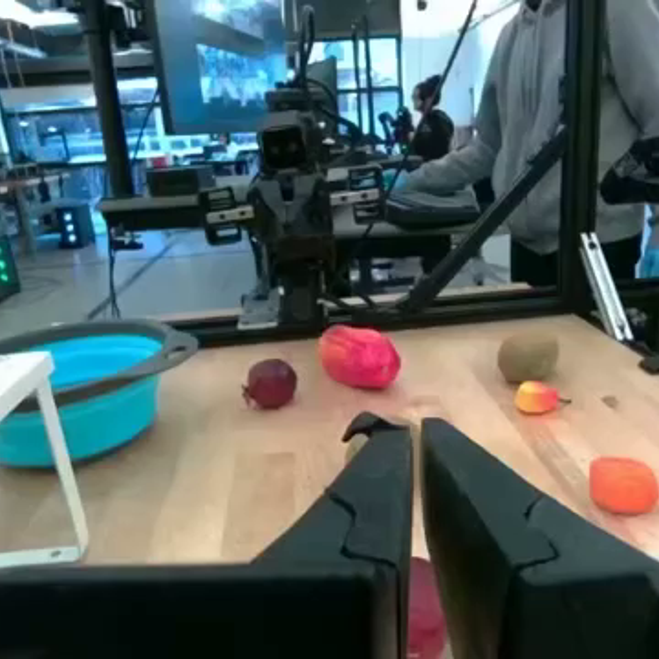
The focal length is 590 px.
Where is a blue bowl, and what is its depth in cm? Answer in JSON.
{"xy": [125, 341], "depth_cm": 59.2}
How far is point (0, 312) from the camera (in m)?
4.14
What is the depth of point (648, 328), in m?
0.80
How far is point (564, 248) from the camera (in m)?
0.77
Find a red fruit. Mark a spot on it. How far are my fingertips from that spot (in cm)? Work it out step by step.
Where the fingertips would meet: at (410, 439), depth ≈ 11.0 cm
Red fruit: at (357, 350), depth ≈ 58.9 cm
Forward = object depth − fingertip depth = 58.9 − 11.0 = 47.9 cm
Right of the fingertips ≈ -0.8 cm
Down from the fingertips ≈ -0.4 cm
Straight-line distance = √(forward² + right² + down²) = √(47.9² + (-0.8)² + (-0.4)²) = 47.9 cm
